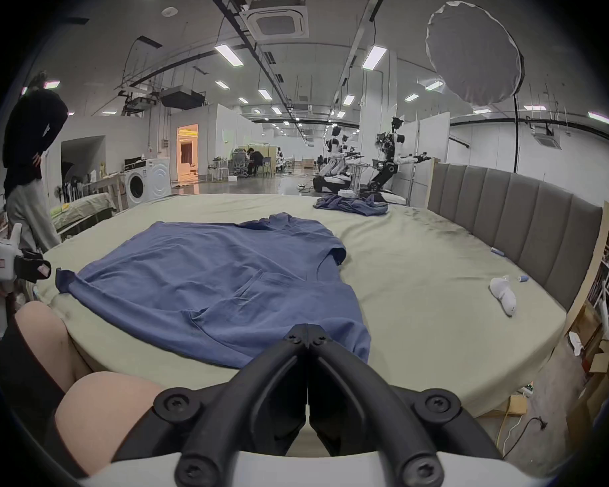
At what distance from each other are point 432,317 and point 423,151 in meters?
3.50

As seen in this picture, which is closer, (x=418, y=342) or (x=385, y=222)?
(x=418, y=342)

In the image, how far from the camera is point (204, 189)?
456.2cm

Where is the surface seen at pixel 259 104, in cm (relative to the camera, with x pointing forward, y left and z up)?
(651.4, 193.5, 587.9)

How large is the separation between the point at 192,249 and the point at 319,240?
0.31 m

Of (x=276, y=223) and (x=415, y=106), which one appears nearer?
(x=276, y=223)

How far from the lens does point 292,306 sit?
9.76 inches

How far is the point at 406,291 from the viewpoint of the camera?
31.7 centimetres

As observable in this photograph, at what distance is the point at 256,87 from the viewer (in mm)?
5692

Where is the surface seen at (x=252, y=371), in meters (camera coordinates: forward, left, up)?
(0.066, 0.022, -0.053)

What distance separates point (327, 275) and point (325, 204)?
0.60 metres

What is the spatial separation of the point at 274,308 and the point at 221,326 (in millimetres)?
74

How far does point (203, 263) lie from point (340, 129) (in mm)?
4438

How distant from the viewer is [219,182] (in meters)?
5.70

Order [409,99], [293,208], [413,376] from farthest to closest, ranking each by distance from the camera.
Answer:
[409,99] → [293,208] → [413,376]

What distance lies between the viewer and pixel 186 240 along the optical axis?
0.45 m

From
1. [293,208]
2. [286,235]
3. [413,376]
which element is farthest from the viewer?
[293,208]

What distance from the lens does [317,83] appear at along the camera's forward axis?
6.05 metres

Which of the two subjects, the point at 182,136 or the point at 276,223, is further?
the point at 182,136

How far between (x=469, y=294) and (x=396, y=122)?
2.88 metres

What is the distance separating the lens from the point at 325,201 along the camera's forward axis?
91.1cm

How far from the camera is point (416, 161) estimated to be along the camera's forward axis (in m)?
2.21

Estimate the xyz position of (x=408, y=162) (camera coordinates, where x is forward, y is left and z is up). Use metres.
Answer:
(2.236, -1.433, 1.141)
